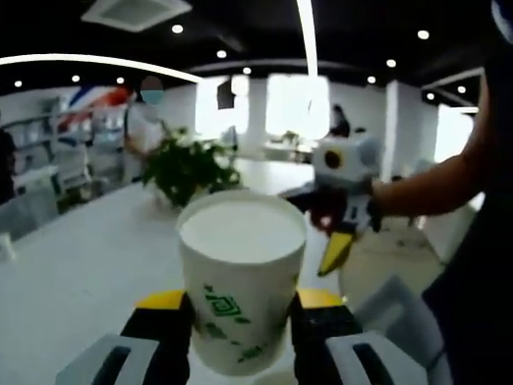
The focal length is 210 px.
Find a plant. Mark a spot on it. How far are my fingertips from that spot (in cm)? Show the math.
Where the fingertips would meet: pixel (231, 282), depth ≈ 12.4 cm
Plant: pixel (186, 168), depth ≈ 72.8 cm
Ahead = object depth − fingertip depth = 72.8 − 12.4 = 60.4 cm
Right of the fingertips ≈ -17.3 cm
Down from the fingertips ≈ -16.8 cm
Straight-line distance = √(ahead² + right² + down²) = √(60.4² + (-17.3)² + (-16.8)²) = 65.0 cm
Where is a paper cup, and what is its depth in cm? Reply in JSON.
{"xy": [243, 237], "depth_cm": 8.0}
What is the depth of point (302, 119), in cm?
483.4
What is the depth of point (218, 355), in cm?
9.0
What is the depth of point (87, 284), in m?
0.421
